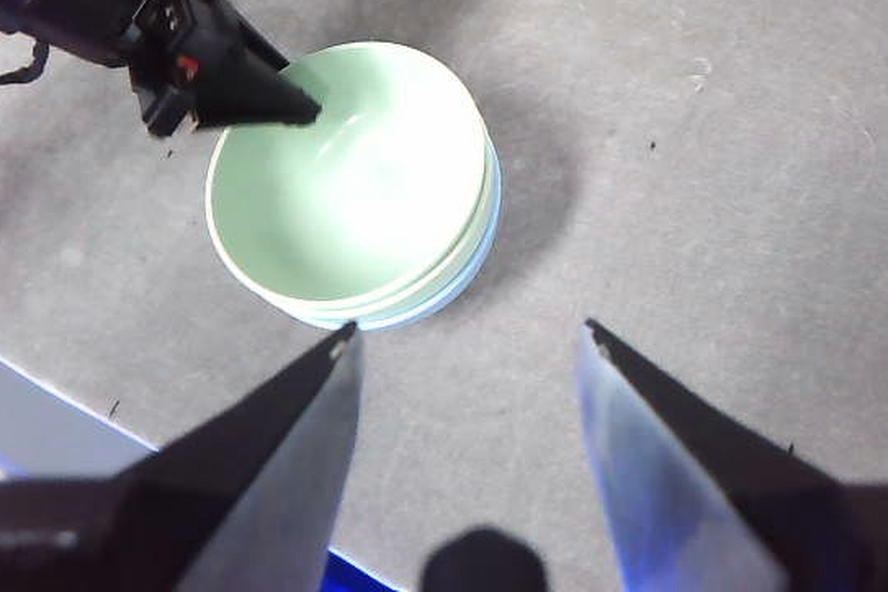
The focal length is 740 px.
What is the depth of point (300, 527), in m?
0.096
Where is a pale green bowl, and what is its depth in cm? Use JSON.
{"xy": [331, 215], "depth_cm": 39.9}
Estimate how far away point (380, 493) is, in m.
0.362
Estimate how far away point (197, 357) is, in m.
0.412
